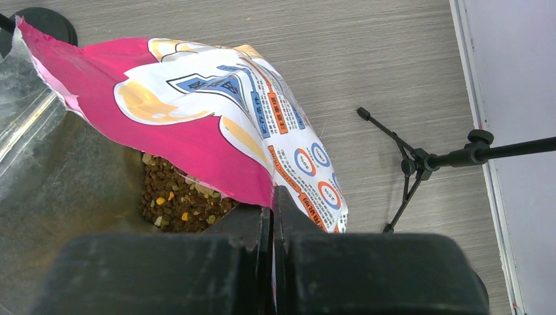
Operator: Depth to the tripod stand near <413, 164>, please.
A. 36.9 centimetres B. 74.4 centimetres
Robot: A
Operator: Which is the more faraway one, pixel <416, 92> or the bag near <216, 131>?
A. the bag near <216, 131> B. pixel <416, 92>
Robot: B
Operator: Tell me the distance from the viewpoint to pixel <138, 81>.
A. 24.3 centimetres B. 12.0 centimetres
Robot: B
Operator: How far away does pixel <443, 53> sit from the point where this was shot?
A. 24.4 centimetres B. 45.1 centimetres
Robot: B
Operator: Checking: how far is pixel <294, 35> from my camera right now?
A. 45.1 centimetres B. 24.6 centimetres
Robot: A
